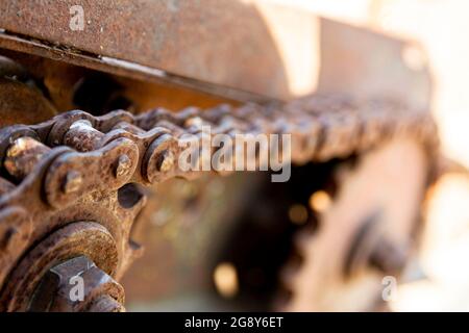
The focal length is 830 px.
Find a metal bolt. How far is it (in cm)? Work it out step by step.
Location: (105, 305)
Edge pixels: (91, 305), (123, 306)
Apparent size = √((123 - 91)² + (306 - 305)²) = 32 px
Physical size ≈ 1.7 cm
Distance = focal length · physical size / apparent size = 830 · 1.7 / 32 = 44.1 cm
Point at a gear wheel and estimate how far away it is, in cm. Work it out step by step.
Location: (361, 232)
Edge pixels: (311, 309), (417, 145)
Apparent size = √((417 - 311)² + (309 - 145)²) = 195 px
Physical size ≈ 17.9 cm
Distance = focal length · physical size / apparent size = 830 · 17.9 / 195 = 76.2 cm
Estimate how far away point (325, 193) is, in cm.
71.9
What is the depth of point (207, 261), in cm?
76.3
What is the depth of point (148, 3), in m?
0.510
